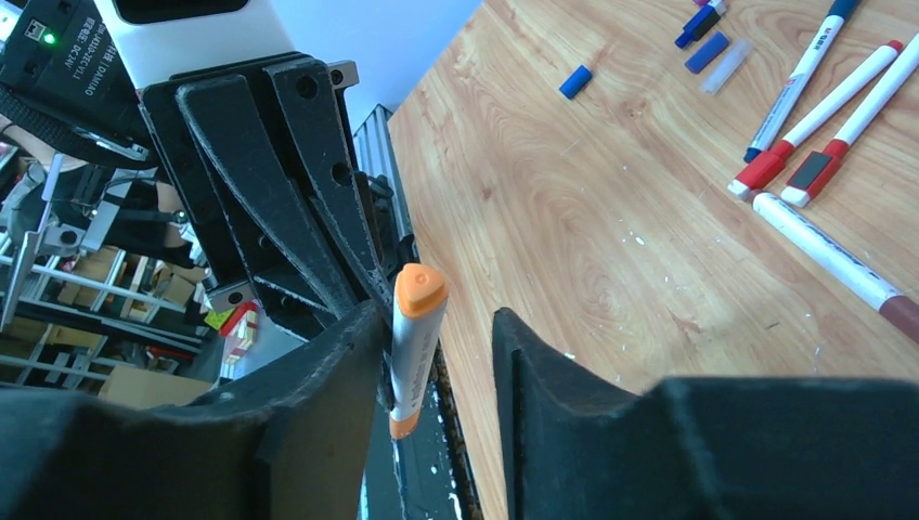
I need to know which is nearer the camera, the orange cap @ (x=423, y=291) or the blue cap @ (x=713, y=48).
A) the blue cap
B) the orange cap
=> B
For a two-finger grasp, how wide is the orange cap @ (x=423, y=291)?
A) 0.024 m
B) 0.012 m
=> B
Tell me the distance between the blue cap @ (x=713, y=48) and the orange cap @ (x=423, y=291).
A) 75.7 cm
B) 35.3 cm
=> B
